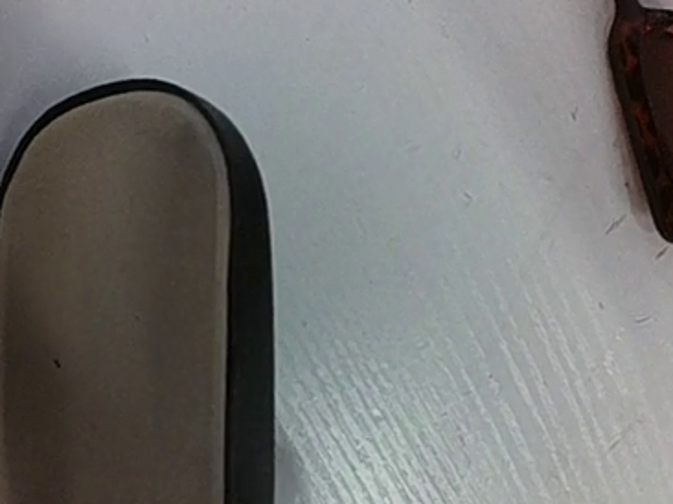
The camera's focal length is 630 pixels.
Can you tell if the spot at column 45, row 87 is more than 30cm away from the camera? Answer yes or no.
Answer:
No
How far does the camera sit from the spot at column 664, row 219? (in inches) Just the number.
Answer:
5.8
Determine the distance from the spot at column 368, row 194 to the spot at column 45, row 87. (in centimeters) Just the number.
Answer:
7.3
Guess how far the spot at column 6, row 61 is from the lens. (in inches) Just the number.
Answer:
4.6
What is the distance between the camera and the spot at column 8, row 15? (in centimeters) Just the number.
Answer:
11.8
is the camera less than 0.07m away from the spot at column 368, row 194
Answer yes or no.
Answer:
No
